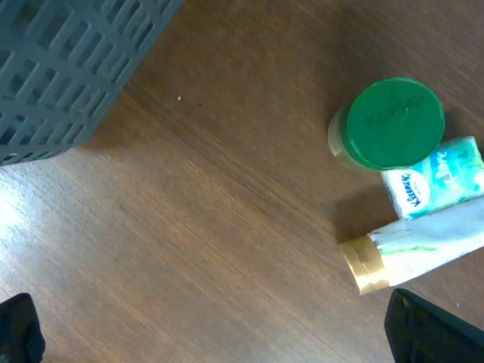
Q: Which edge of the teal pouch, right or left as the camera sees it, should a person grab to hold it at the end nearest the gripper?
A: left
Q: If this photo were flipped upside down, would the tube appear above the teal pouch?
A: yes
